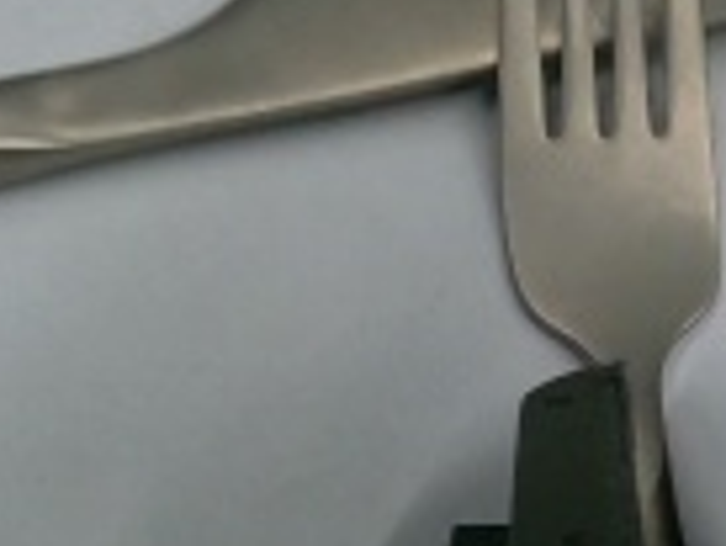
Q: Who's closer to the camera, the steel fork at (601,177) or pixel (680,532)?
A: Pixel (680,532)
Q: How far off is the steel knife at (257,50) from whoever took this picture? Round it.
A: Around 14 cm
Q: So is pixel (463,485) further from the camera than 6 cm, would you say?
A: Yes
Q: Work out how much farther pixel (569,156) lies from the camera than pixel (612,426) does. Round it.
A: Around 4 cm
Q: What is the depth value of pixel (166,495)? Round it.
A: Around 12 cm
Q: If I'm looking through this camera, how far away is pixel (283,394)? Round it.
A: Around 12 cm
Q: What's the depth of pixel (447,45) in this frame? Round it.
A: Around 13 cm
